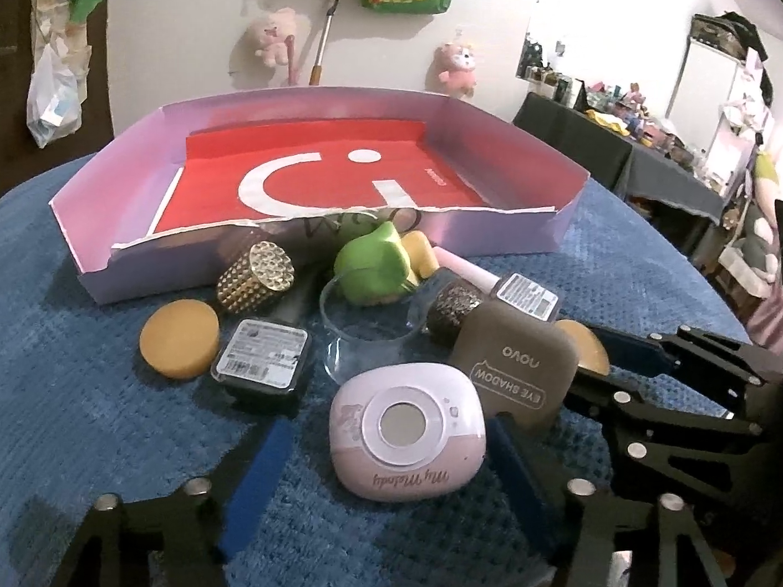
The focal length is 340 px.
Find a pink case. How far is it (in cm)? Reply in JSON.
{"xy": [440, 463], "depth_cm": 9.5}
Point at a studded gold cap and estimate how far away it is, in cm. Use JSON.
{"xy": [262, 273], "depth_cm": 13.7}
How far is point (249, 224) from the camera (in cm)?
13.6
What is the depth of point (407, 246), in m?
0.151
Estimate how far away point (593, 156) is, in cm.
100.7
